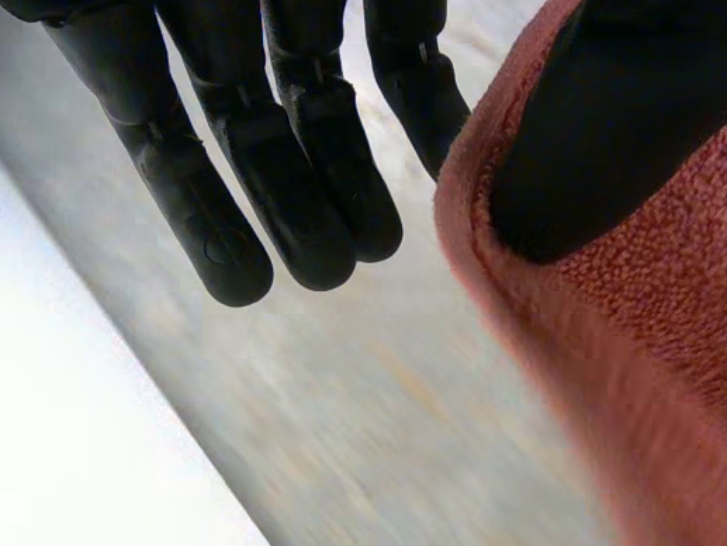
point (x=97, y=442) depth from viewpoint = 63.1 cm
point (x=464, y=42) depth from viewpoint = 59.9 cm
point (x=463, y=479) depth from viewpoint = 52.5 cm
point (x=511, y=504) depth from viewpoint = 49.9 cm
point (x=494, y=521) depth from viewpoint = 50.2 cm
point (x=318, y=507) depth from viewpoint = 58.6 cm
